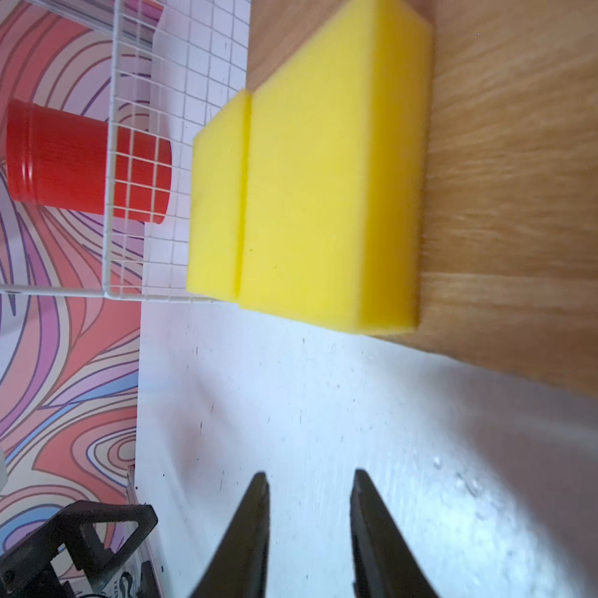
Towing the yellow sponge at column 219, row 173 and the red cup away from the lens together, is the red cup the trailing one? -> no
If we cropped this photo down to only its left half, would the red cup still be in it? -> yes
If a tool sweeps the yellow sponge rightward in the camera image, does the yellow sponge get closer to the red cup? -> no
If depth keying removed only the more distant of the yellow sponge and the red cup, would the red cup stay in the picture? -> no
